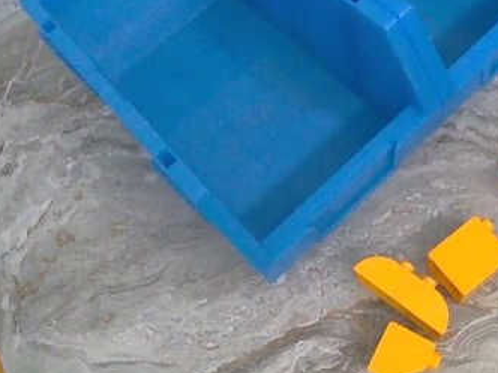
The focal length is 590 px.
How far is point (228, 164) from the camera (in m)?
0.44
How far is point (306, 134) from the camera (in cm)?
43.3
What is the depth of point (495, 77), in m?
0.42
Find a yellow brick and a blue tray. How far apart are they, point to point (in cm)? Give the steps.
Yellow brick: pixel (474, 253), depth ≈ 34.7 cm
Blue tray: pixel (290, 14), depth ≈ 42.8 cm
Gap in the image plane ≈ 19.4 cm
Depth gap = 42.8 - 34.7 = 8.1 cm
Total distance = √(gap in the image plane² + depth gap²) = √(19.4² + 8.1²) = 21.0 cm
